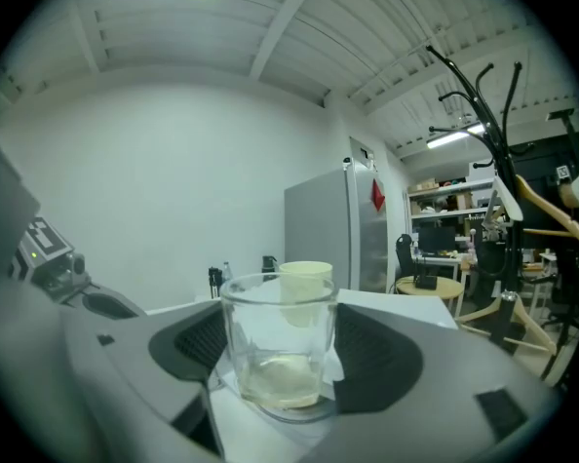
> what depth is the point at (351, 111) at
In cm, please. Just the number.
142.3
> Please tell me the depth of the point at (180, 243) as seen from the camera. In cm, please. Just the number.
77.7
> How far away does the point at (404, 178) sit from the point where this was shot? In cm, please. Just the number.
263.1
